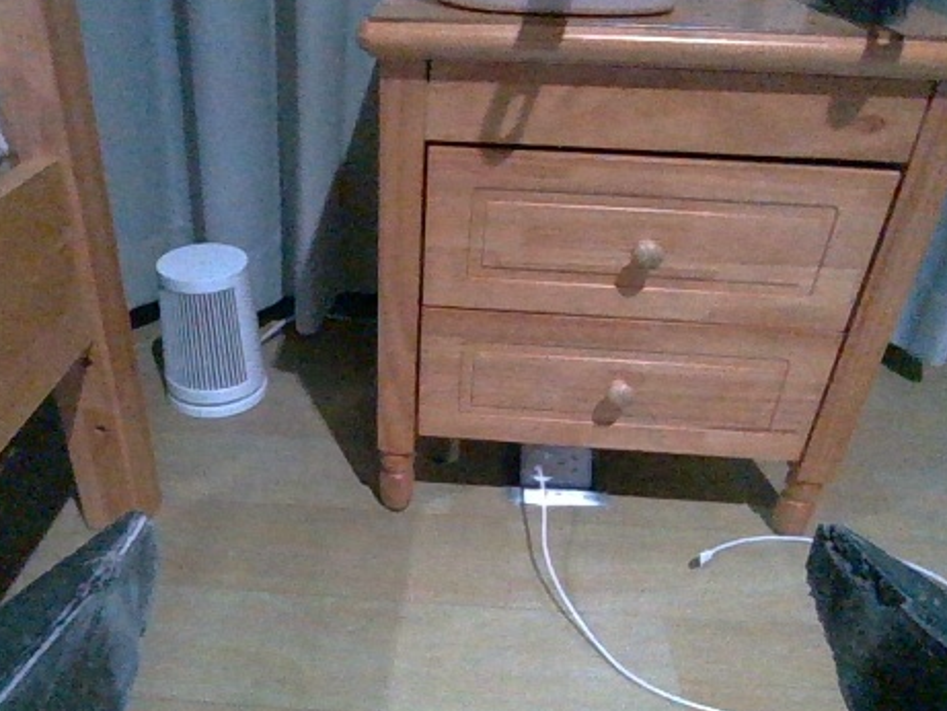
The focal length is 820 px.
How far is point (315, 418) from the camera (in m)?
1.021
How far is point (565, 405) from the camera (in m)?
0.783
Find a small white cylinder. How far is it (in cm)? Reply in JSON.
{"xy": [214, 372], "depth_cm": 97.1}
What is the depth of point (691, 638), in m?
0.740
